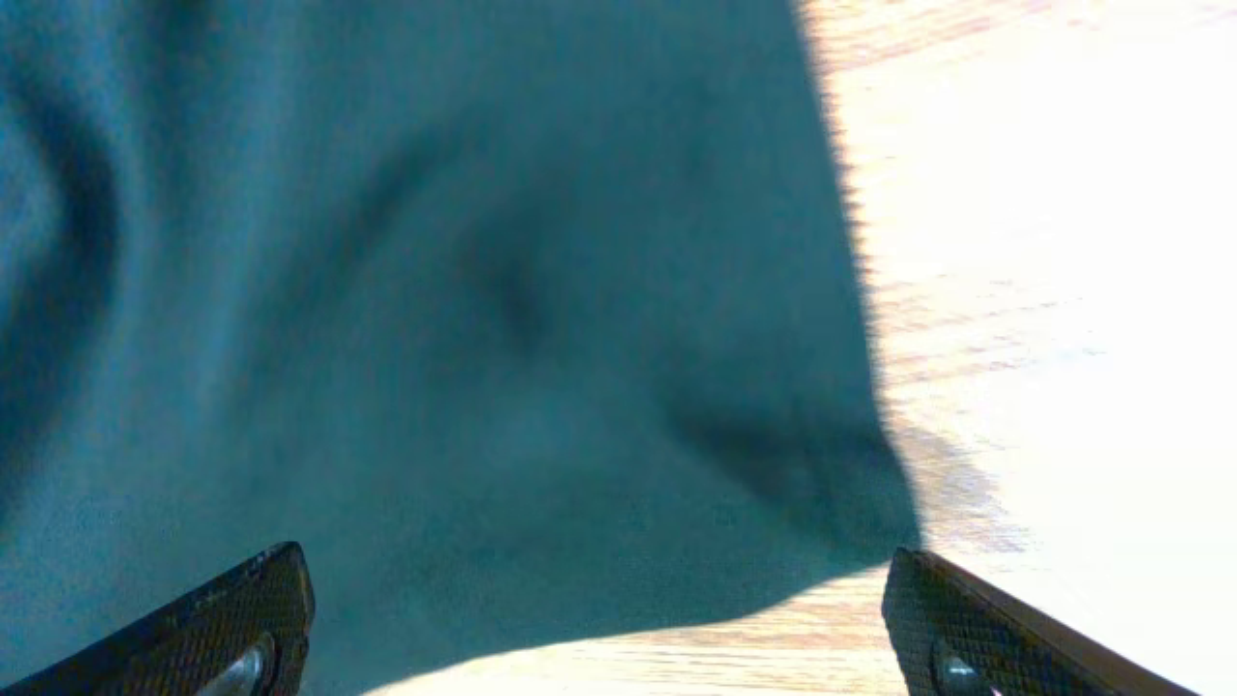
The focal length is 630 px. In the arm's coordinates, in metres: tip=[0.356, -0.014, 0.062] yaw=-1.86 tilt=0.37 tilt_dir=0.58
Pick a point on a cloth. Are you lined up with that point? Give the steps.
Cloth: pixel (431, 312)
Where the gripper would land: (690, 435)
Gap right in the image ≈ -0.076 m
Gap up in the image ≈ 0.027 m
Image right, in the arm's axes = (cos(yaw), sin(yaw)) = (cos(-1.86), sin(-1.86)) = (-0.285, -0.958)
Image up, in the arm's axes = (-sin(yaw), cos(yaw)) = (0.958, -0.285)
Move = gap right · image right + gap up · image up = -0.076 · (-0.285, -0.958) + 0.027 · (0.958, -0.285) = (0.048, 0.065) m
Goal = tip + move = (0.356, -0.014) + (0.048, 0.065) = (0.404, 0.051) m
Distance to move = √(0.048² + 0.065²) = 0.081 m
Lined up (within 0.02 m)? 0.081 ≥ 0.02, so no
